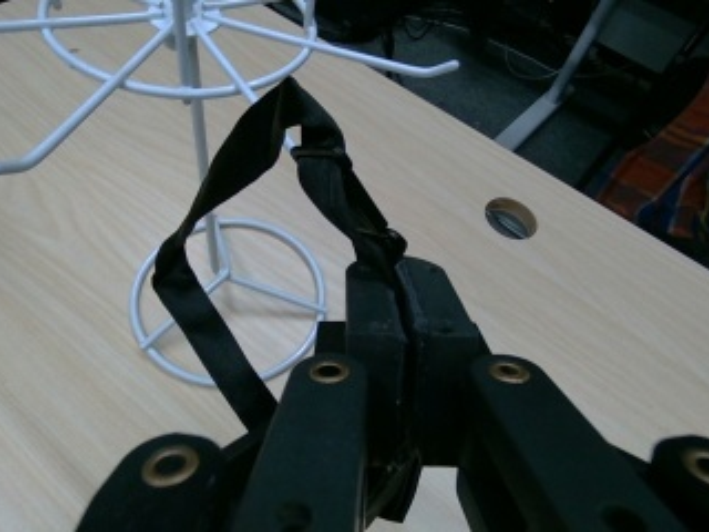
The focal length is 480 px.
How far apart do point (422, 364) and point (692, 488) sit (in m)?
0.04

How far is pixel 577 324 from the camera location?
385mm

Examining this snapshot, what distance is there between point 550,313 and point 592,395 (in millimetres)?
68

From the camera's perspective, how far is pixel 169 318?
13.04 inches

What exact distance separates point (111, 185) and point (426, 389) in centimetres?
37.9

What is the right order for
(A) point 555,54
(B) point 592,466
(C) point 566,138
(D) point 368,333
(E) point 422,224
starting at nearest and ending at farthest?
1. (B) point 592,466
2. (D) point 368,333
3. (E) point 422,224
4. (C) point 566,138
5. (A) point 555,54

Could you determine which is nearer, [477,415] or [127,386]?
[477,415]

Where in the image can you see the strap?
[242,158]

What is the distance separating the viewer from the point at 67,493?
263 millimetres

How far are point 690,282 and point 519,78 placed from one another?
1.56 m

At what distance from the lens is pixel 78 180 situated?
383mm

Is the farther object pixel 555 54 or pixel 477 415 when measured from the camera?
pixel 555 54

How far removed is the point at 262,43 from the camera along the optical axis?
1.740 ft

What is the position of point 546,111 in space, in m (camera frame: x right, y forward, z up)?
(0.642, 1.614, 0.516)

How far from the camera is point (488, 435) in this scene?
67 millimetres

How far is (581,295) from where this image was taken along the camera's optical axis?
40.2 cm

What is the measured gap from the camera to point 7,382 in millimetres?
291

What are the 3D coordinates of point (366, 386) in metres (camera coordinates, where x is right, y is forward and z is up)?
(0.002, 0.071, -0.018)
